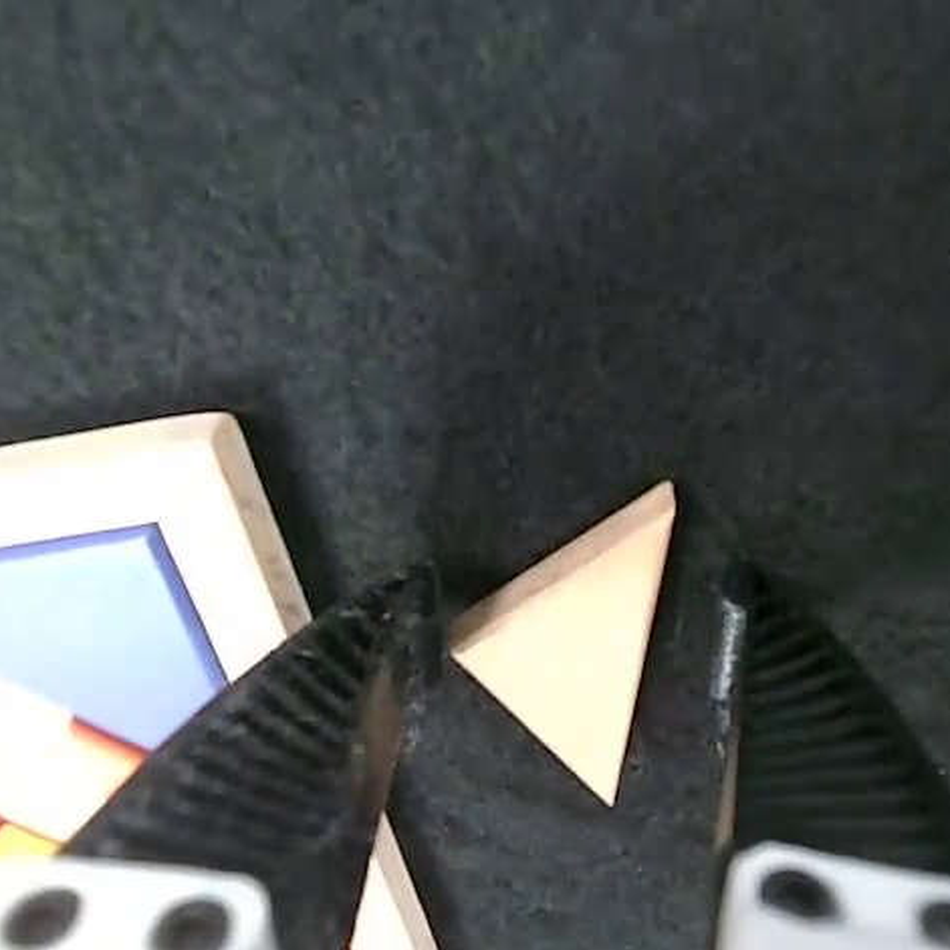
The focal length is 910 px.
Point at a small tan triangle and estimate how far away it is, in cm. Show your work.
Location: (577, 642)
Edge pixels: (471, 608), (646, 645)
Span in pixels = √((646 − 471)² + (645 − 608)²) = 179 px
Physical span ≈ 2.4 cm
Depth = focal length × physical span ÷ span in pixels = 910 × 2.4 ÷ 179 = 12.2 cm
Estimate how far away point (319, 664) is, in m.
0.105
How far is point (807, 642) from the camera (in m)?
0.107
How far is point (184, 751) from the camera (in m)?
0.094
